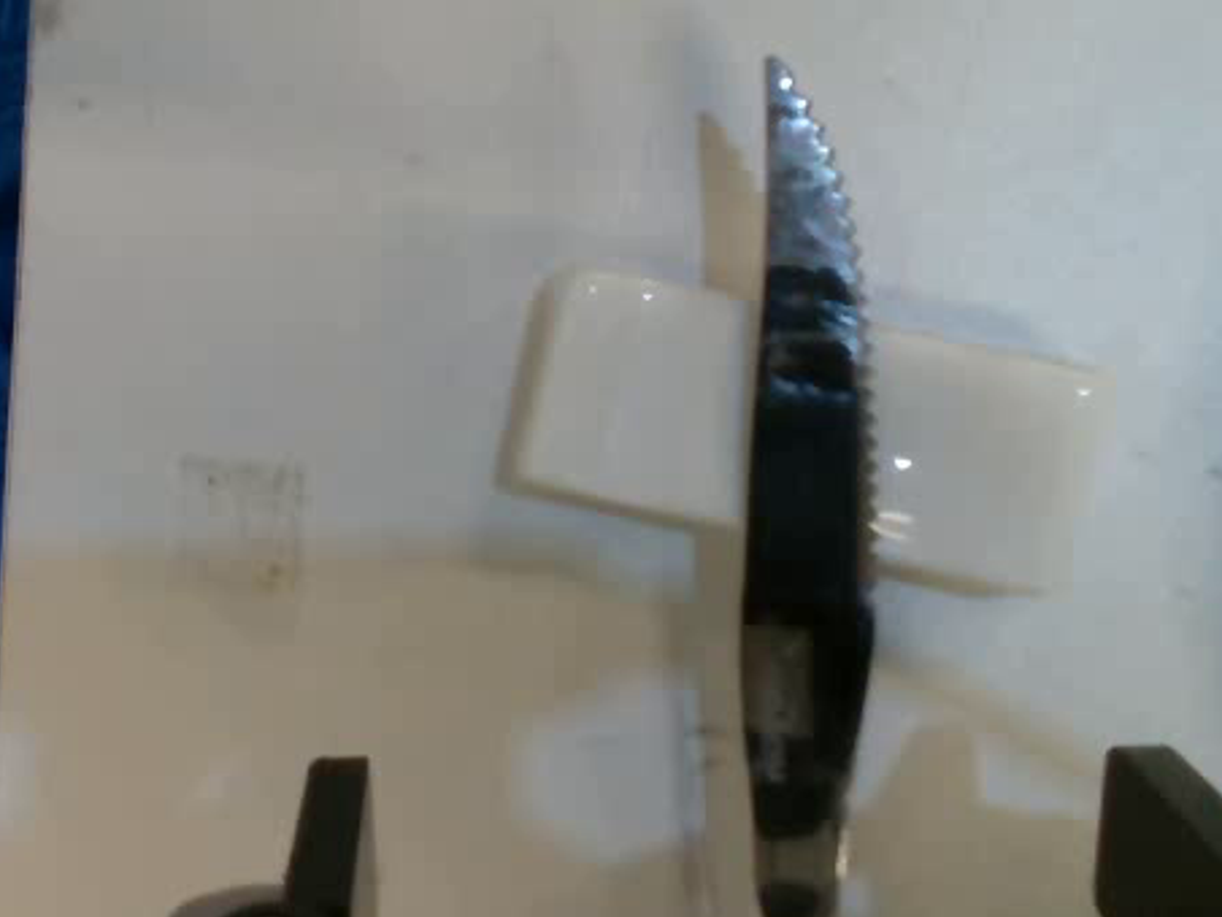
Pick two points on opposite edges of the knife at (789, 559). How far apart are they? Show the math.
True span ~ 1.7 cm
Opposite edges: (744, 559), (871, 559)
Span in pixels = 871 - 744 = 127 px
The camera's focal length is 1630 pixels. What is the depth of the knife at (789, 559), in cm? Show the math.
Depth = focal length * true span / span in pixels = 1630 * 1.7 / 127 = 21.8 cm
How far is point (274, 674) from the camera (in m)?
0.250
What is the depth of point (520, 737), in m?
0.246
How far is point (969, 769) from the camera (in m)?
0.237
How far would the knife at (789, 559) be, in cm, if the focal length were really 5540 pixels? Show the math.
Depth = focal length * true span / span in pixels = 5540 * 1.7 / 127 = 74.2 cm
